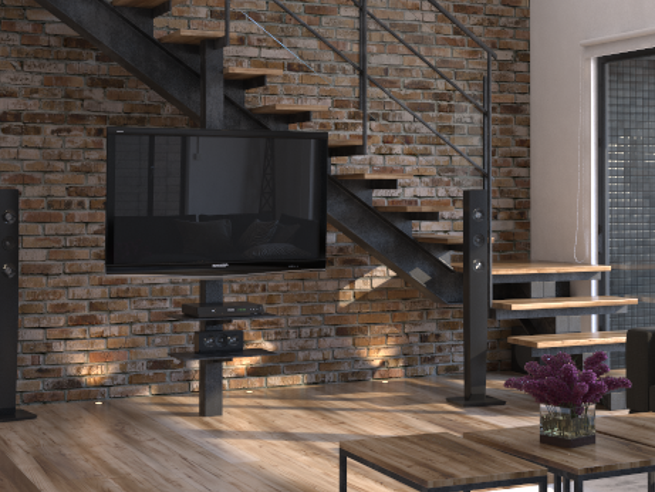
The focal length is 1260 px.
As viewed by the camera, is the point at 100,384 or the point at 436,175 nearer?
the point at 100,384

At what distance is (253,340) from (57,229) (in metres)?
1.36

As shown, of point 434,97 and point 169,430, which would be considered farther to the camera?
point 434,97

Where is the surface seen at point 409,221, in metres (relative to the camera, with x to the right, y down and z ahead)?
(0.49, -0.15, 7.52)

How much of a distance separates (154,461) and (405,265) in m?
2.45

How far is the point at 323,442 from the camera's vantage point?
6.04 m

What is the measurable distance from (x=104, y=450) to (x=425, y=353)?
283 centimetres

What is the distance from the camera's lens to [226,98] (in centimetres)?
709

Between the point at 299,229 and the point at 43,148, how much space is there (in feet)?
5.15

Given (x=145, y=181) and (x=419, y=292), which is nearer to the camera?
(x=145, y=181)

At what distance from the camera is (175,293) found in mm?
7516

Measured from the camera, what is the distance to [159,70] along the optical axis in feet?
22.8

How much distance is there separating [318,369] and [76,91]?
2251 millimetres

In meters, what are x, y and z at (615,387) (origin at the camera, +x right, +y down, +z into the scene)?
(0.94, 0.46, 4.08)

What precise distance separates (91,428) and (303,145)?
1819 mm

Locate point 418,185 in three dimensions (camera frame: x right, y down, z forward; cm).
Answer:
(59, -39, 814)

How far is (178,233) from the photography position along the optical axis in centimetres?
653

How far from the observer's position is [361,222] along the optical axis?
7.47m

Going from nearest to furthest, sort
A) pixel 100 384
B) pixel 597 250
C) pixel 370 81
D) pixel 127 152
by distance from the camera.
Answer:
1. pixel 127 152
2. pixel 370 81
3. pixel 100 384
4. pixel 597 250

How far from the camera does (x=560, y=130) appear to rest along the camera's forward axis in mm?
8137

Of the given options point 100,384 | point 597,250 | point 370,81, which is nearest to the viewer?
point 370,81

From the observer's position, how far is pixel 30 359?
7.19 m

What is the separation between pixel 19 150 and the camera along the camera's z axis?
23.4ft
